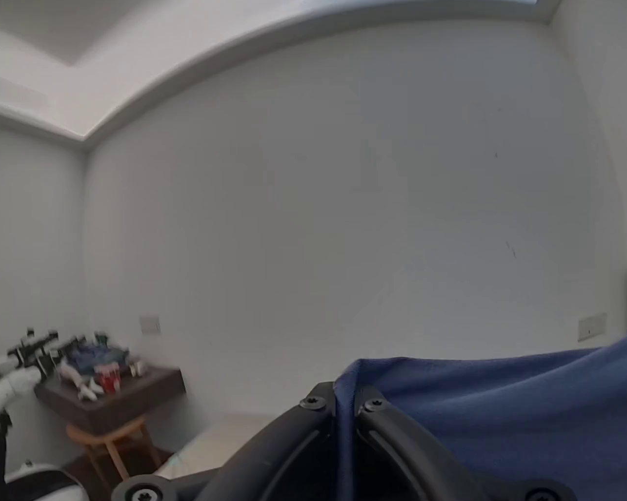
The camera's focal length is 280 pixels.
Question: Is the surface at (155, 310) nearer to the camera than the surface at (248, 411), or the other way round?
Answer: The surface at (248, 411).

Question: Is the surface at (199, 144) nearer to the camera than the surface at (521, 141), or the other way round?
Answer: The surface at (521, 141).

Question: Is the surface at (308, 81) nearer to the camera than the surface at (105, 205), or the other way round?
Answer: The surface at (308, 81).

Question: In this picture, how far from the camera is the surface at (157, 316)? A rough figure will do.
Answer: About 1.3 meters.

Question: Now find how far the surface at (157, 316) is from the surface at (521, 141). A rough figure will do.
Answer: About 1.9 meters.

